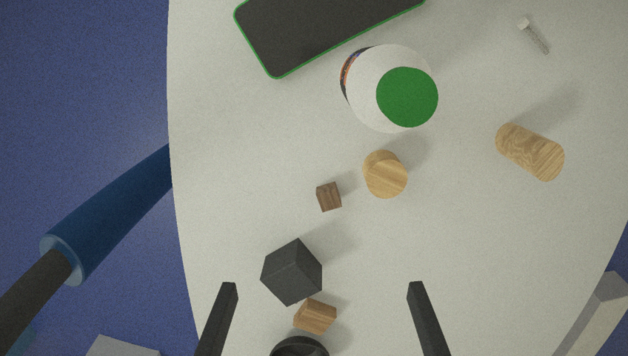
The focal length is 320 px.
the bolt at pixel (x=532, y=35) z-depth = 24 centimeters
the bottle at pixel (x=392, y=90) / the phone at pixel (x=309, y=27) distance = 14 centimeters
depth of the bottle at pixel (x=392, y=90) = 15 centimeters
